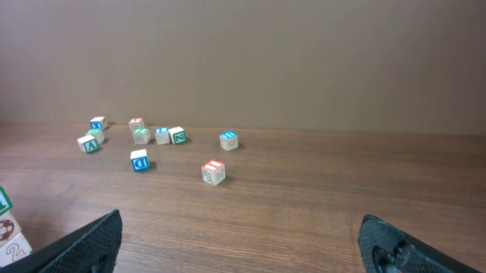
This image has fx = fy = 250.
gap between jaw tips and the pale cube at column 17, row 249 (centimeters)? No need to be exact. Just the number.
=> 31
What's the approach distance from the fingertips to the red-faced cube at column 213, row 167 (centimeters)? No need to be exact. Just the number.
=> 29
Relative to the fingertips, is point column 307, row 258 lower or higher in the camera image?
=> Lower
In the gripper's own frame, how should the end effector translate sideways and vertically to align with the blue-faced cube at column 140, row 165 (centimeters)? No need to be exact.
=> 20 left / 18 down
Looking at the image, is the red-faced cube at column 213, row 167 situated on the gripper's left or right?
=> left
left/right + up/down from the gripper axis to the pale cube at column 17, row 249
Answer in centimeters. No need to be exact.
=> 25 left / 15 down
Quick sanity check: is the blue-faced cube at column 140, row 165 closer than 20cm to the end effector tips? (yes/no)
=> No
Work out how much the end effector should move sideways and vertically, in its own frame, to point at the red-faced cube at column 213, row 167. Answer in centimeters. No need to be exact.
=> 5 left / 16 down
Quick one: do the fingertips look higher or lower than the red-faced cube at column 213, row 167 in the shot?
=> Lower
